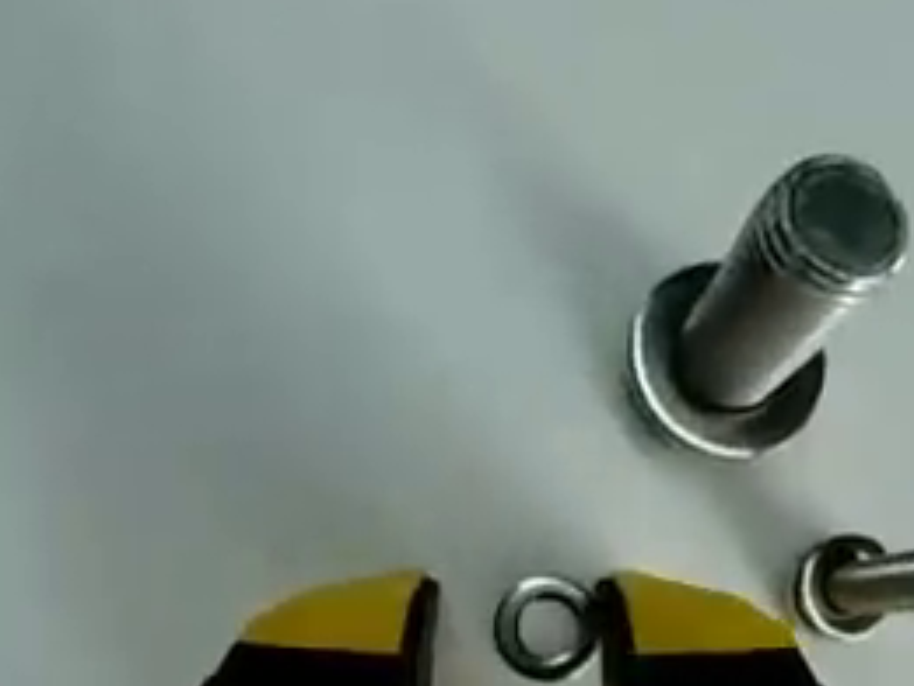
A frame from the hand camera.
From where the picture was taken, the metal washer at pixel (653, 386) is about 13 cm away.
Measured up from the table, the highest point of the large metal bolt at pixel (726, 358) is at 7 cm.
